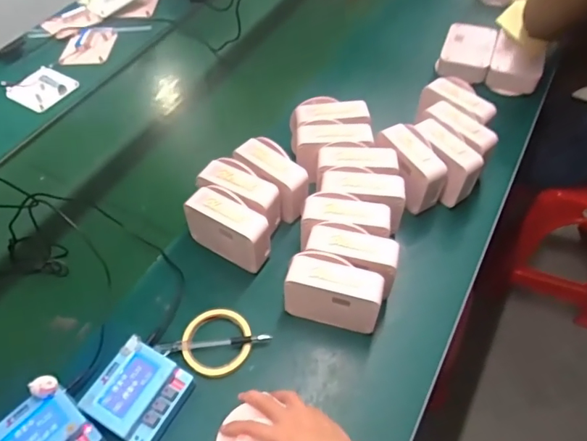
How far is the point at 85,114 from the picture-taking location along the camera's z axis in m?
0.969

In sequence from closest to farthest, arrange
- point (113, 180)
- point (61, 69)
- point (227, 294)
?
1. point (227, 294)
2. point (113, 180)
3. point (61, 69)

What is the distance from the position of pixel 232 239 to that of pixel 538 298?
1008 mm

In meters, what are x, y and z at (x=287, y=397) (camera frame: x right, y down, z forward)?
(-0.007, 0.214, 0.571)

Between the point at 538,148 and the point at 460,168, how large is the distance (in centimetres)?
59.6

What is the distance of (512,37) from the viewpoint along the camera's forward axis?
36.89 inches

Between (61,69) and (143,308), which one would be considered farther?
(61,69)

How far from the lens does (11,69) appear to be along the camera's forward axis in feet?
3.350

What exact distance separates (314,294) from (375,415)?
0.170m

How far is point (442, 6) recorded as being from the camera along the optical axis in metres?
1.209

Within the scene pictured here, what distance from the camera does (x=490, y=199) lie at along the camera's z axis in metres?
0.787

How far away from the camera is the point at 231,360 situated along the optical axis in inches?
24.89

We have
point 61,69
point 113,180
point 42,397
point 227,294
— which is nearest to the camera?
point 42,397

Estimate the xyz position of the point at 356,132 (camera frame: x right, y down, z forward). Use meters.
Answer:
(0.103, -0.143, 0.766)

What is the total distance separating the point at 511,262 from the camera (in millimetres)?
1302

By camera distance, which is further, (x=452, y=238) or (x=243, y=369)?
(x=452, y=238)

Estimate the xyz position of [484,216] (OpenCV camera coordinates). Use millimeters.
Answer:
(315, -7, 776)

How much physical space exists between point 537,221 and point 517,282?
19.7cm

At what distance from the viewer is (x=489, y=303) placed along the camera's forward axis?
135.2cm

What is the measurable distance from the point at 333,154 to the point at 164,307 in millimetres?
341

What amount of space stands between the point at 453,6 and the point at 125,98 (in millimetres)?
846

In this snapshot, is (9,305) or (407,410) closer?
(407,410)

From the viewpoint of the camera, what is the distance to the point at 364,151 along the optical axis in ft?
2.459
